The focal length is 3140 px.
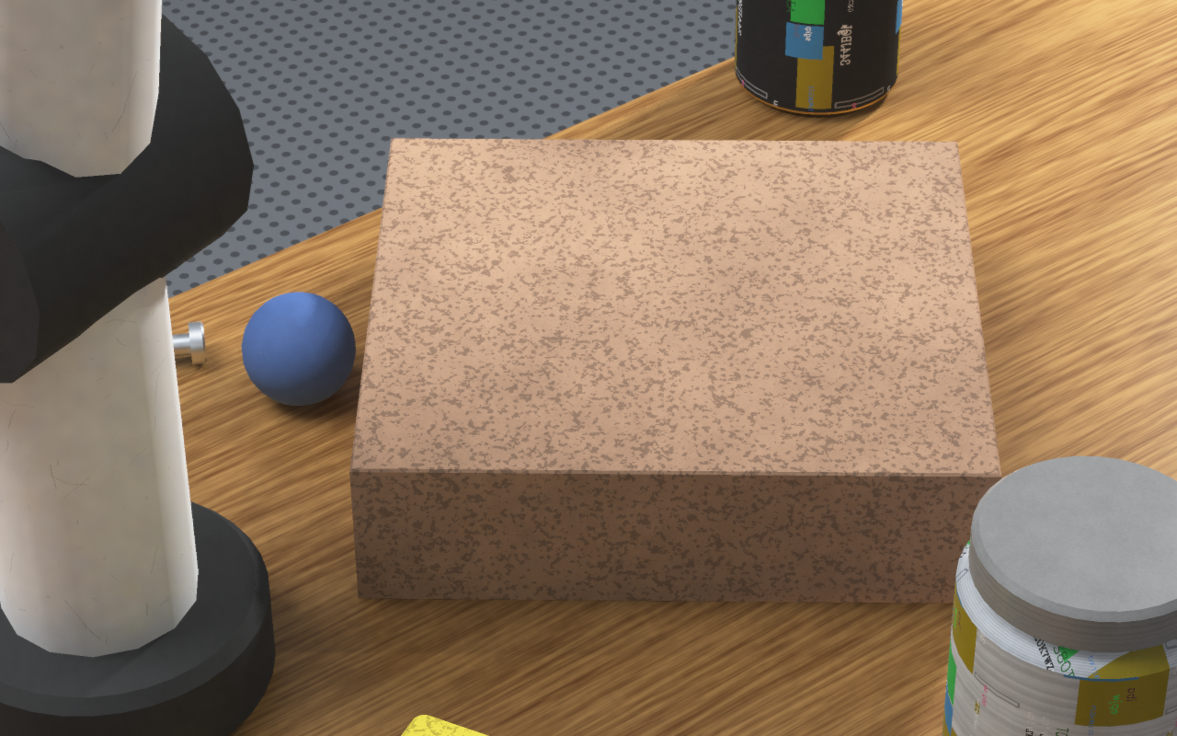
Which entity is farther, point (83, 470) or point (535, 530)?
point (535, 530)

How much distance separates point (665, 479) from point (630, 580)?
44 mm

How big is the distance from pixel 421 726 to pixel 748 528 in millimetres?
137

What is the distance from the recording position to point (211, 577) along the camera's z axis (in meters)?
0.980

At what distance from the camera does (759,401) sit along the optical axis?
3.332ft

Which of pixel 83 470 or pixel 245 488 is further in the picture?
pixel 245 488

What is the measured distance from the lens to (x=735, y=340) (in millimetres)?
1041

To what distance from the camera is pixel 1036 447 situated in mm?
1083

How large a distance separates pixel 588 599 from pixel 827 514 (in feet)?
0.278

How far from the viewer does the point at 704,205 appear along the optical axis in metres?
1.103

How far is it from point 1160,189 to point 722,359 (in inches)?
10.04

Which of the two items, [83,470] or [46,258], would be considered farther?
[83,470]

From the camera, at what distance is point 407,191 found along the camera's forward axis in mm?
1111

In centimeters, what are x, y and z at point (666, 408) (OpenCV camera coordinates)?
(2.5, 1.3, 101.3)

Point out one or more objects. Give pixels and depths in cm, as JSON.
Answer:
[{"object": "ball", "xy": [298, 349], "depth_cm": 107.7}]

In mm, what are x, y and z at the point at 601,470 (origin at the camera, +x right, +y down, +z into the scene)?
(4, 32, 989)

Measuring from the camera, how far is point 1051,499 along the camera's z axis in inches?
34.50

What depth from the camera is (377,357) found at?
1.035m
